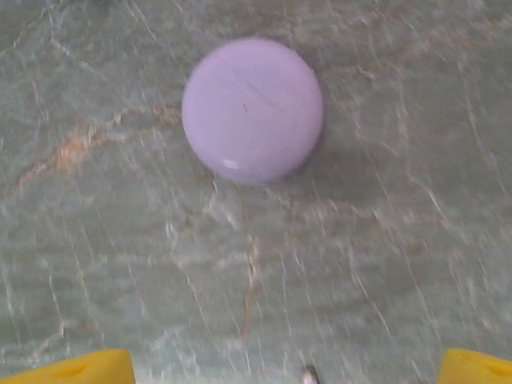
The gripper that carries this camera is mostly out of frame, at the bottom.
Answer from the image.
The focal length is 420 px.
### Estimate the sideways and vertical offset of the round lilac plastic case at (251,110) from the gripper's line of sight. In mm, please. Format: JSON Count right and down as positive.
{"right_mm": -11, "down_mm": -42}

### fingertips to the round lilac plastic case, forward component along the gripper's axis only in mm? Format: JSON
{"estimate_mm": 71}

